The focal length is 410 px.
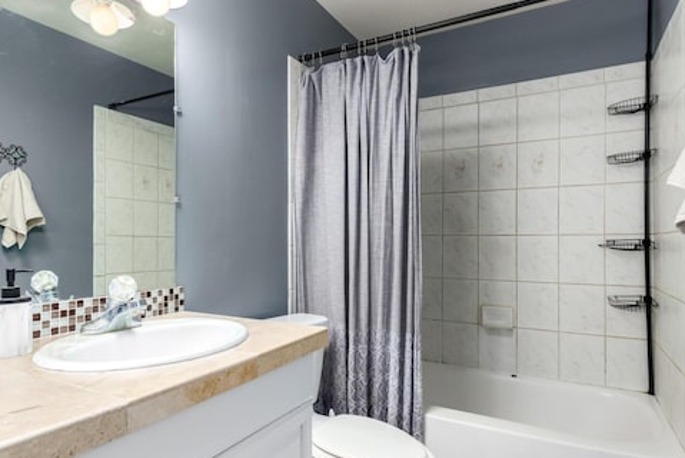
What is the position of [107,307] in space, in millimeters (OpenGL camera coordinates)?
(-652, -217, -1096)

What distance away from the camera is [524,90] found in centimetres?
230

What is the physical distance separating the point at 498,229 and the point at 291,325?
1606mm

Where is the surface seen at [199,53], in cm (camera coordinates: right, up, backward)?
(-52, 63, -147)

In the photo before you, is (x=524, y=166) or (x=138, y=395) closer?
(x=138, y=395)

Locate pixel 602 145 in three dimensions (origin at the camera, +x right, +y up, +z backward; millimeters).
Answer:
(1309, 417, -2120)

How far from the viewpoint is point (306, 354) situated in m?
1.00

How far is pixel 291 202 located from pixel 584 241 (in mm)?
1513

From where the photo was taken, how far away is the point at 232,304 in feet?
5.15

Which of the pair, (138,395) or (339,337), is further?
(339,337)

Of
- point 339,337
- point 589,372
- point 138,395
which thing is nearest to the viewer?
point 138,395

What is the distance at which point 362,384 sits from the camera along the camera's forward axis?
1.74m

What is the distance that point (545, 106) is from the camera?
2.25 meters

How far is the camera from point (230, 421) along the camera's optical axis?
770mm

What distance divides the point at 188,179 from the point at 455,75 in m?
1.77

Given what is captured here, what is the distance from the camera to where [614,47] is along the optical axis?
2.13 meters

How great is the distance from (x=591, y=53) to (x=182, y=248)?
7.26 ft

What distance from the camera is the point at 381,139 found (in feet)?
5.66

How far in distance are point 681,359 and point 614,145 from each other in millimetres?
1096

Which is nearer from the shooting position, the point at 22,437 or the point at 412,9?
the point at 22,437

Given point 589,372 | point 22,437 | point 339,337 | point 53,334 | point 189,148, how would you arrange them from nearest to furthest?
1. point 22,437
2. point 53,334
3. point 189,148
4. point 339,337
5. point 589,372

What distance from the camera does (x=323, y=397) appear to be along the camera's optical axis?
1.83 metres

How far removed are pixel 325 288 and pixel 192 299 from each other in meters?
0.62
